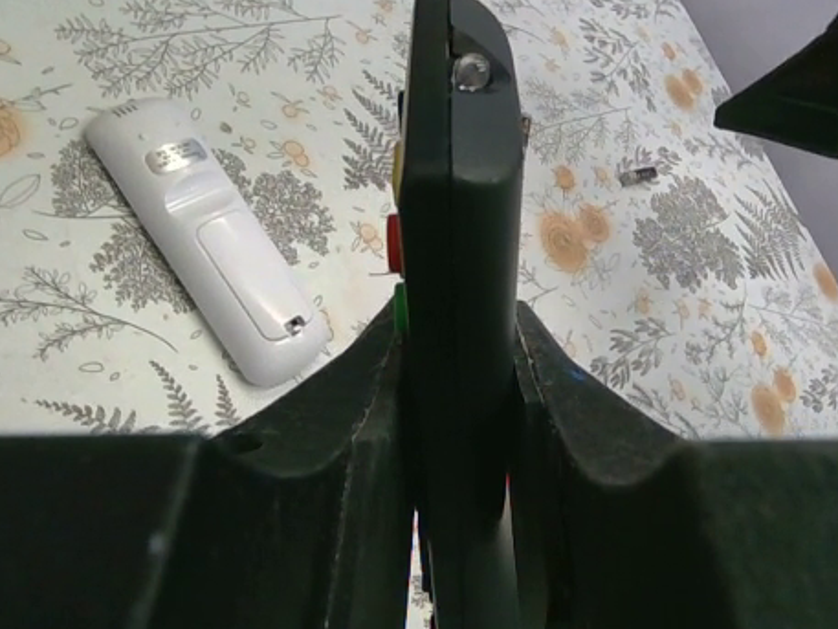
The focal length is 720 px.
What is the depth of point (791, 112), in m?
0.383
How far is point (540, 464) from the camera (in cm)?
6.6
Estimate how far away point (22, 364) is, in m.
0.267
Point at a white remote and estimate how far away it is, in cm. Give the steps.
Location: (184, 200)
Endpoints: (169, 263), (250, 210)
Span in pixels = sqrt((250 - 169)^2 + (263 - 210)^2) = 97 px
True span: about 4.2 cm
Distance from the camera = focal length * true span / span in pixels = 720 * 4.2 / 97 = 31.2 cm
